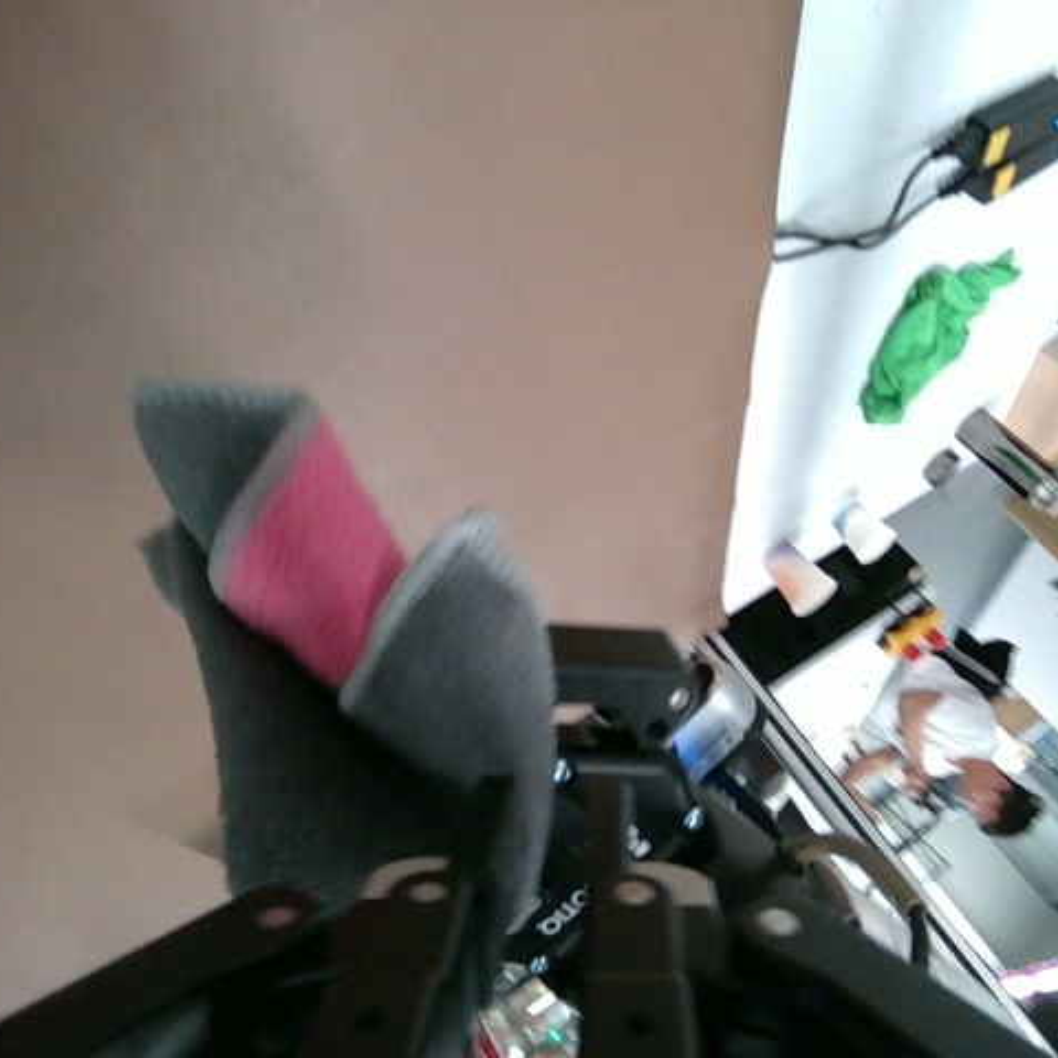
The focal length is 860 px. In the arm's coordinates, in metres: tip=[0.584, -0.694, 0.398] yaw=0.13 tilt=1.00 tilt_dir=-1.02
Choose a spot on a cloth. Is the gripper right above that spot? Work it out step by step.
Cloth: at (338, 596)
Spot straight below the gripper: (533, 825)
Gap right in the image ≈ -0.011 m
Gap up in the image ≈ 0.025 m
Image right, in the arm's axes = (cos(yaw), sin(yaw)) = (cos(0.13), sin(0.13)) = (0.992, 0.130)
Image up, in the arm's axes = (-sin(yaw), cos(yaw)) = (-0.130, 0.992)
Move = gap right × image right + gap up × image up = -0.011 × (0.992, 0.130) + 0.025 × (-0.130, 0.992) = (-0.014, 0.023) m
New position = tip + move = (0.584, -0.694) + (-0.014, 0.023) = (0.570, -0.671) m
Distance to move = √((-0.014)² + 0.023²) = 0.027 m
Lined up (within 0.02 m)? 0.027 ≥ 0.02, so no
